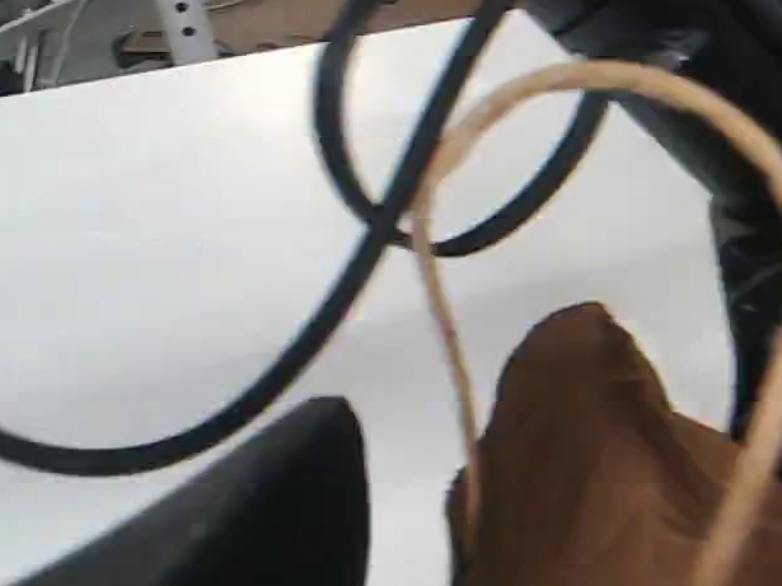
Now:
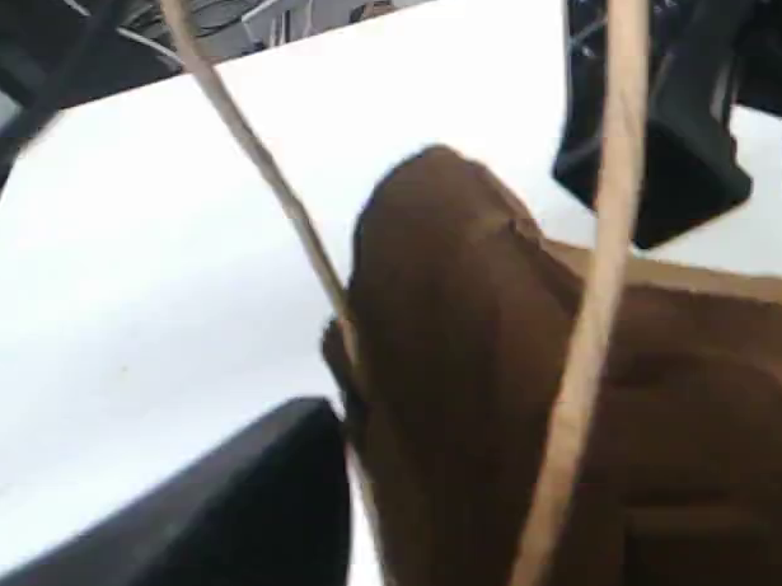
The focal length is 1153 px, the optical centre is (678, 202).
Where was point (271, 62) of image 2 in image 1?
[36, 105]
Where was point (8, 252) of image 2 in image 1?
out of view
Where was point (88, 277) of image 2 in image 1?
out of view
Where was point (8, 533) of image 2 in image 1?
out of view
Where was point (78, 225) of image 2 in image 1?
out of view
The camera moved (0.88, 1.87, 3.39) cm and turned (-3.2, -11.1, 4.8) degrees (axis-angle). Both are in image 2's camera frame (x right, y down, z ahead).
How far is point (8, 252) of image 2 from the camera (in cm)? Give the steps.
Same point in image 1: out of view, so can't triangulate
Depth ≈ 76.5 cm
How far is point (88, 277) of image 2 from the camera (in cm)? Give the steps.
Same point in image 1: out of view, so can't triangulate
Depth ≈ 71.9 cm
